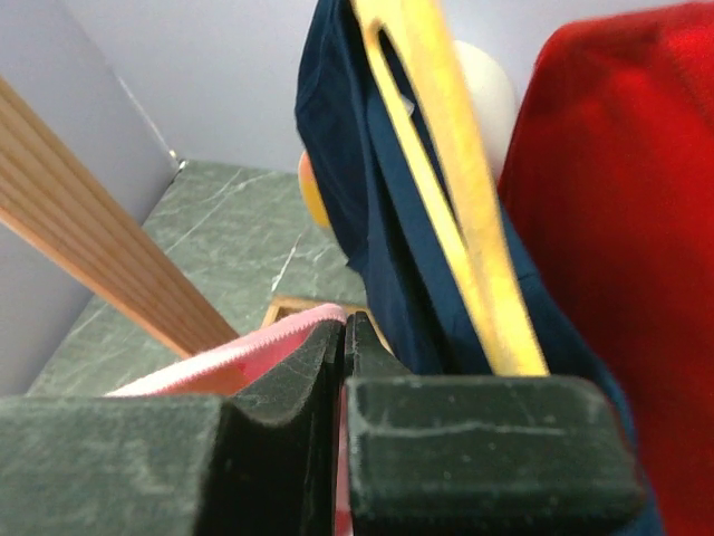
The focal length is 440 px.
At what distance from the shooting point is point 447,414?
3.3 cm

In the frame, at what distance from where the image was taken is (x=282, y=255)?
0.67 meters

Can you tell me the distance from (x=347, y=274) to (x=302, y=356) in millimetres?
533

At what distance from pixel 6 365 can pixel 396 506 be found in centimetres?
77.2

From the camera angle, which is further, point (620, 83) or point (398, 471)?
point (620, 83)

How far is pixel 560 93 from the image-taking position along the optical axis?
25.9cm

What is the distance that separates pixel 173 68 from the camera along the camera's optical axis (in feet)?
2.11

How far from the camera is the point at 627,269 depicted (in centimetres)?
22.2

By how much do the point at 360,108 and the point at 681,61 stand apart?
0.405ft

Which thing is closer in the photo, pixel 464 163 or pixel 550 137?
pixel 464 163

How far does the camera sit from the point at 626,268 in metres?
0.22

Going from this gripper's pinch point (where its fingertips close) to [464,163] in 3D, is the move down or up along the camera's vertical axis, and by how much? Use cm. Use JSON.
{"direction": "up", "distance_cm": 4.0}

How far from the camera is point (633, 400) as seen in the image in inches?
9.47

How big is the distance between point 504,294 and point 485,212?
20 millimetres

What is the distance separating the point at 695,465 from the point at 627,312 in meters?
0.07

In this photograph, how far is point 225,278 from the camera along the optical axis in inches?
25.89

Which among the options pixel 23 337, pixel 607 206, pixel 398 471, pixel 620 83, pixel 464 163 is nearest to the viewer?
pixel 398 471

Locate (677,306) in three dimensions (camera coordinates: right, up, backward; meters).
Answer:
(0.138, -0.018, -0.191)

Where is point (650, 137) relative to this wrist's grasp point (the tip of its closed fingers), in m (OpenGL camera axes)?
(0.127, 0.072, -0.039)

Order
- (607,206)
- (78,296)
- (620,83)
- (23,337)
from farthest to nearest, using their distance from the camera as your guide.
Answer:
1. (78,296)
2. (23,337)
3. (607,206)
4. (620,83)

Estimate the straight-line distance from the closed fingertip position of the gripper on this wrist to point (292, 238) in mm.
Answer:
547

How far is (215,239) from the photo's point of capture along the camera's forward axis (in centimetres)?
70.3

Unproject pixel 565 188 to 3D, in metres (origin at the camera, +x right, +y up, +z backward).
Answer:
(0.124, 0.047, -0.270)

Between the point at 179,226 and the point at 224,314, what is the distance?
0.20 metres

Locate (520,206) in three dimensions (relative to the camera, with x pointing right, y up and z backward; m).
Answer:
(0.116, 0.044, -0.328)

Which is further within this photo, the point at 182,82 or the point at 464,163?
the point at 182,82

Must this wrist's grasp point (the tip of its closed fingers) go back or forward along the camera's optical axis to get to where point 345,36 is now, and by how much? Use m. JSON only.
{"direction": "forward", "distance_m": 0.025}
